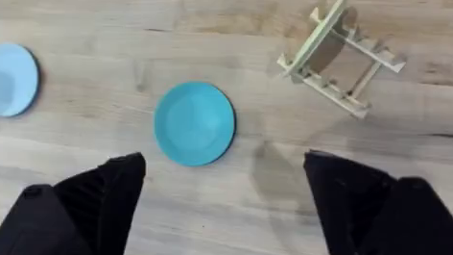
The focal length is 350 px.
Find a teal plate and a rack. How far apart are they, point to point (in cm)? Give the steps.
Teal plate: pixel (194, 124), depth ≈ 48.0 cm
Rack: pixel (341, 59), depth ≈ 44.0 cm
Gap in the image plane ≈ 20.4 cm
Depth gap = 48.0 − 44.0 = 4.0 cm
Total distance = √(gap in the image plane² + depth gap²) = √(20.4² + 4.0²) = 20.8 cm
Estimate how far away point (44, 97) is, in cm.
54.1
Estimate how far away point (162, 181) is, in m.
0.495
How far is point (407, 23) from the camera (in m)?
0.423
